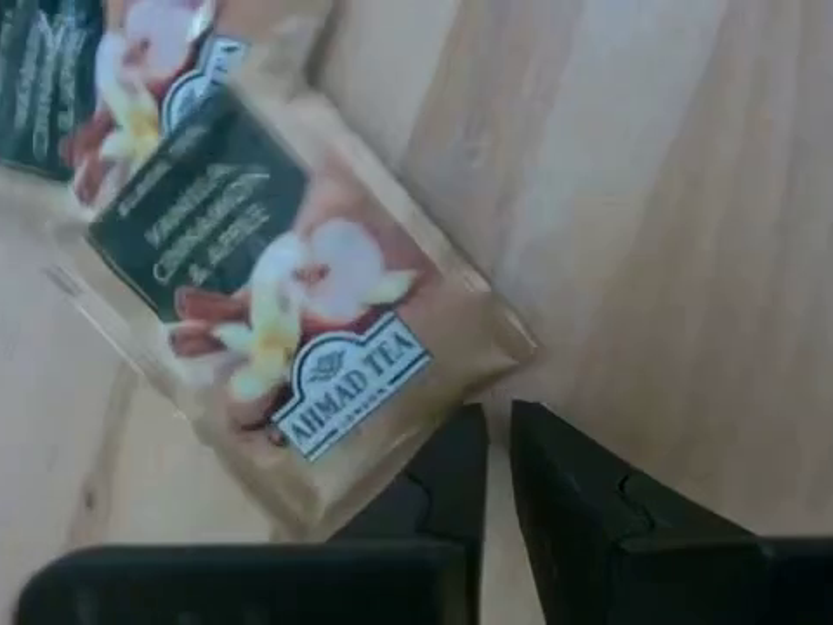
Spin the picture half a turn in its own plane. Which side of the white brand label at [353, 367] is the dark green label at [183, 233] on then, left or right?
Right.
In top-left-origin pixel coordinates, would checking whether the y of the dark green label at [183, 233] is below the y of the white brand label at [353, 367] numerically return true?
Yes.
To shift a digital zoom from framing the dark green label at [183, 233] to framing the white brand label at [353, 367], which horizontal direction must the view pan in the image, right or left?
Right.
